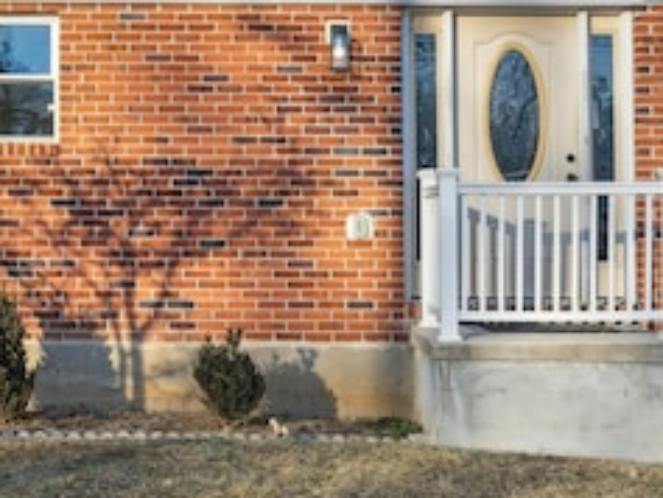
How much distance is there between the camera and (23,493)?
216 inches

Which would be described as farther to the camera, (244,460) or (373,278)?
(373,278)

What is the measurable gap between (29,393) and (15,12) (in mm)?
2421

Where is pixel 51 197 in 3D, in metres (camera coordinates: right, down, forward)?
(-1.80, -0.33, 7.93)

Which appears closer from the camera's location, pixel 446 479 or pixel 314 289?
pixel 446 479

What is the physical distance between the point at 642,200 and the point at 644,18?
1.19 metres

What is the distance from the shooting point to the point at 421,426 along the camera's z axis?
7.53 m

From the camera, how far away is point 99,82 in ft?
25.9

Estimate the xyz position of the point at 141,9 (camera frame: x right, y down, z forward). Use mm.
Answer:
(-1231, -1545, 7860)

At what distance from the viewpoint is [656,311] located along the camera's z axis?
23.6ft

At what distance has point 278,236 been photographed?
26.3 feet

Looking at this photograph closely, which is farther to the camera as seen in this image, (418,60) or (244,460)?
(418,60)

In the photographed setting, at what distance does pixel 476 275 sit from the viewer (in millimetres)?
7726

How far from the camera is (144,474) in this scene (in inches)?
232

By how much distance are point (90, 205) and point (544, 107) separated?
305 centimetres

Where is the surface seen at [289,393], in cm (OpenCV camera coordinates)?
(-27, 91, 799)

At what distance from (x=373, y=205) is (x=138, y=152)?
156 cm

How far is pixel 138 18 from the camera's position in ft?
25.8

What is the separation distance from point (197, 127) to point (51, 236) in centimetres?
117

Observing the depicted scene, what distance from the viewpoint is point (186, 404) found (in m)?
8.04

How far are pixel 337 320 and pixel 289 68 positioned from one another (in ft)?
5.42
